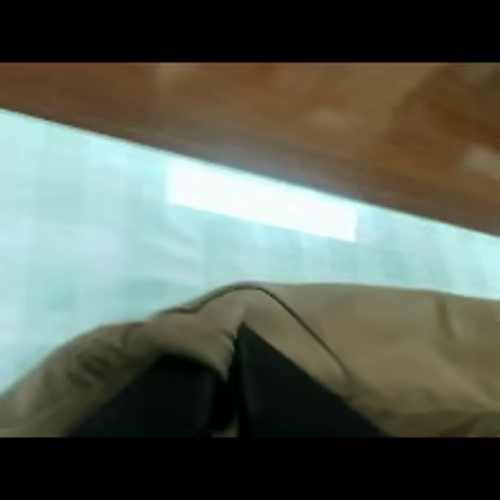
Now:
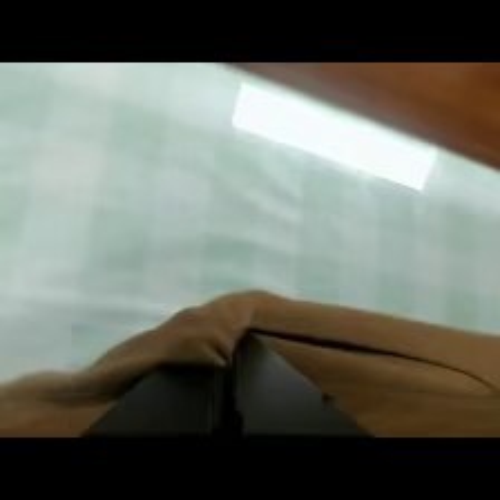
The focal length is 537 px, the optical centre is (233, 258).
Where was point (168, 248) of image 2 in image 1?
[93, 288]
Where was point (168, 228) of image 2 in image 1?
[91, 272]
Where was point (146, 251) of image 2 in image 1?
[74, 292]
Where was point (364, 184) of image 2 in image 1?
[256, 225]
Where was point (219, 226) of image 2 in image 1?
[135, 267]
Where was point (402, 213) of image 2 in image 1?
[292, 245]
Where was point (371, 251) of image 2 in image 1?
[268, 277]
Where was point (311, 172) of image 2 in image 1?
[209, 219]
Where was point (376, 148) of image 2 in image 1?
[263, 196]
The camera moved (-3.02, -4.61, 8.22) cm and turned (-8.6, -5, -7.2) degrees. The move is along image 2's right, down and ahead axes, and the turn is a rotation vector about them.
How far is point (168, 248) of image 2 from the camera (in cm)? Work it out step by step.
In image 1: (93, 288)
Lens distortion: small
With the camera's turn undone = (93, 288) rotated by (8.6, 5, 7.2) degrees = (144, 193)
Disparity in y = 193 - 248 = -55 px
Pixels from centre = 193 - 258 = -65 px
Depth = (focal length × move down - pixels from centre × move ahead) / disparity = (537 × (-4.61) - (-65) × 8.22) / (-55) = (-2475.57 - (-534.3)) / (-55) = -1941.27 / (-55) = 35.3 cm
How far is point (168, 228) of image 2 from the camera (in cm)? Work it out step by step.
In image 1: (91, 272)
Lens distortion: small
With the camera's turn undone = (91, 272) rotated by (8.6, 5, 7.2) degrees = (143, 177)
Disparity in y = 177 - 228 = -51 px
Pixels from centre = 177 - 258 = -81 px
Depth = (focal length × move down - pixels from centre × move ahead) / disparity = (537 × (-4.61) - (-81) × 8.22) / (-51) = (-2475.57 - (-665.82)) / (-51) = -1809.75 / (-51) = 35.5 cm
